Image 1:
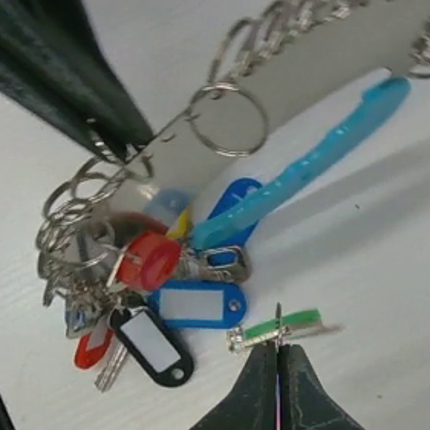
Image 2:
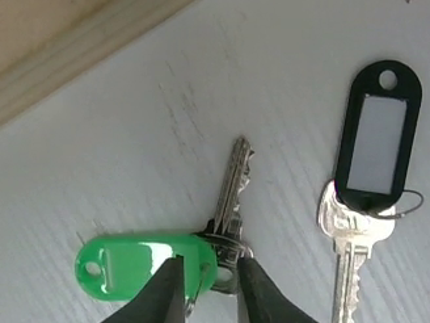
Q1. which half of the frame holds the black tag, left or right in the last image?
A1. Right

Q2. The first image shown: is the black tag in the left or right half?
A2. Left

